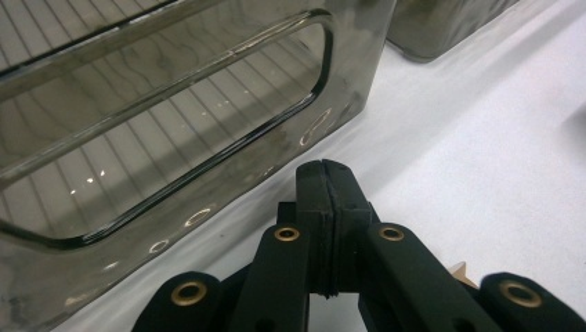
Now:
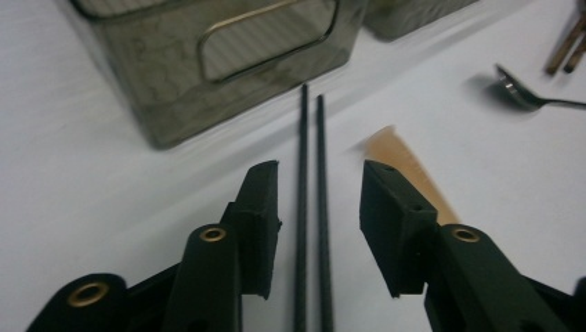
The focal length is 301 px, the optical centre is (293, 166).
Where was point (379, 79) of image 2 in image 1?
[417, 135]
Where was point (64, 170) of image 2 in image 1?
out of view
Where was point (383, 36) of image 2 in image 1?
[417, 56]
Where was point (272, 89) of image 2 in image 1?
[233, 189]
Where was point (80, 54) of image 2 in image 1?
out of view
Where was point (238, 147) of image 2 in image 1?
hidden
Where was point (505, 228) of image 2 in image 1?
out of view
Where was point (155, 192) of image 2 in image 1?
out of view
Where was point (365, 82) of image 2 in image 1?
[394, 143]
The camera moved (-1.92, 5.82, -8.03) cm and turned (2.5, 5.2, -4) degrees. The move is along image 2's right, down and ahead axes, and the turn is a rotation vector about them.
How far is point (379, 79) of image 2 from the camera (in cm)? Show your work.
Match in image 1: (417, 135)
Lens distortion: small
With the camera's turn undone = (417, 135) rotated by (-2.5, -5.2, 4) degrees = (387, 156)
Disparity in y = 156 - 79 = 77 px
Pixels from centre = 156 - 166 = -10 px
Depth = (focal length * move down - pixels from centre * move ahead) / disparity = (301 * 5.82 - (-10) * (-8.03)) / 77 = (1751.82 - 80.3) / 77 = 1671.52 / 77 = 21.7 cm
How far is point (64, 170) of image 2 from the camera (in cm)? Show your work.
Match in image 1: out of view, so can't triangulate
Depth by eye: about 15.3 cm
